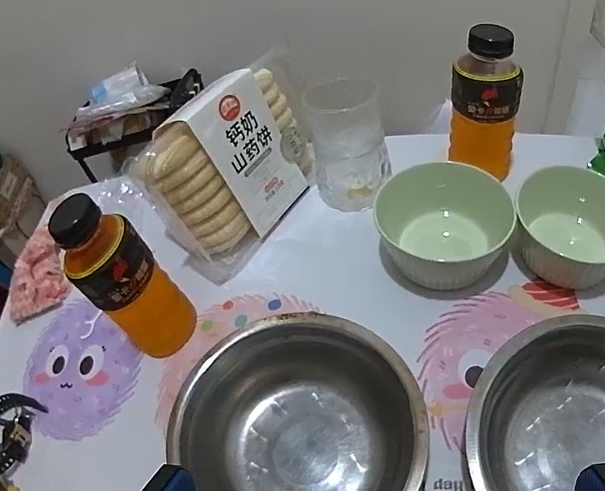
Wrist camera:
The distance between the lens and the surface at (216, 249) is 41.9 centimetres.
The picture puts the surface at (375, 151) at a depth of 43.0 centimetres.
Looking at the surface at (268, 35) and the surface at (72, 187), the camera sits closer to the surface at (268, 35).
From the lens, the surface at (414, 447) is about 26.6 centimetres away.
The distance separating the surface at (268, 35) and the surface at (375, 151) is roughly 72.9 centimetres.
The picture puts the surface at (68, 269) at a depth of 31.0 centimetres.
